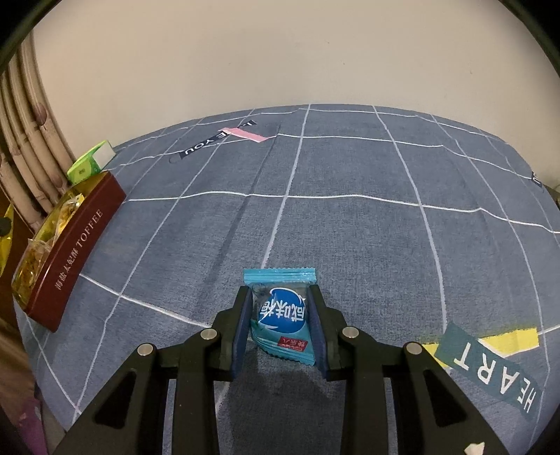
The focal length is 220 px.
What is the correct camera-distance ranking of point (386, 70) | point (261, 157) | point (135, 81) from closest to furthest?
point (261, 157) → point (386, 70) → point (135, 81)

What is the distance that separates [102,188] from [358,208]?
317mm

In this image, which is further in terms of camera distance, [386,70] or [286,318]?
[386,70]

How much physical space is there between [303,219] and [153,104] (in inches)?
21.90

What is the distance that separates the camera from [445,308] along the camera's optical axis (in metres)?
0.103

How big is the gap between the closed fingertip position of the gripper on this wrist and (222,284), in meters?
0.044

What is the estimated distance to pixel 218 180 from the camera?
0.764 ft

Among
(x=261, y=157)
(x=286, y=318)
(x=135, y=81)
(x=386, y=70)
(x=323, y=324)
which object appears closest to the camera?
(x=323, y=324)

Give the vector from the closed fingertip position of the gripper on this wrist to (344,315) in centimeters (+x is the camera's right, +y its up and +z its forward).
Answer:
(3.8, -0.9, -1.2)

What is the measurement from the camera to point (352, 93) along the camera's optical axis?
33.4 centimetres

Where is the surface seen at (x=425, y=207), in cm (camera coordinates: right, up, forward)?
(13.1, 2.7, 15.9)

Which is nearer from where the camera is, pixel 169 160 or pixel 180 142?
pixel 169 160

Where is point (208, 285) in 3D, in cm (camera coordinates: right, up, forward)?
(-5.0, -3.4, 14.6)

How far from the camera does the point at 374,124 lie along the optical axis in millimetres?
277

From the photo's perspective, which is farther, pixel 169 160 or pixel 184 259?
pixel 169 160

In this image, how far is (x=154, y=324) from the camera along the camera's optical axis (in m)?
0.129

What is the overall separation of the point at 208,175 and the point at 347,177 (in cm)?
16.2

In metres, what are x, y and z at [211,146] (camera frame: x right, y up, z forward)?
(-0.105, 0.143, 0.303)

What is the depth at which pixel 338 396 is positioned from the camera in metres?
0.088

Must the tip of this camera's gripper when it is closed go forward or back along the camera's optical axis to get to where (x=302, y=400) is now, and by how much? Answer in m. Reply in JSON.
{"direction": "back", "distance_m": 0.040}

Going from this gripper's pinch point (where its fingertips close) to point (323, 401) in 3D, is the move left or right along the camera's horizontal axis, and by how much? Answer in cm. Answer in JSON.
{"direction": "right", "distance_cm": 2.2}

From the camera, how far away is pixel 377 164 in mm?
208

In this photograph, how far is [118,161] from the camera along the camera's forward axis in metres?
0.398

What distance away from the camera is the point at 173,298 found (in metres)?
0.143

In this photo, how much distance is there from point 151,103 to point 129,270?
50.9cm

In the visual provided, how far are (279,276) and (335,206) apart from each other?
0.279 ft

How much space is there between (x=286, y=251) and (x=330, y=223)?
4.2cm
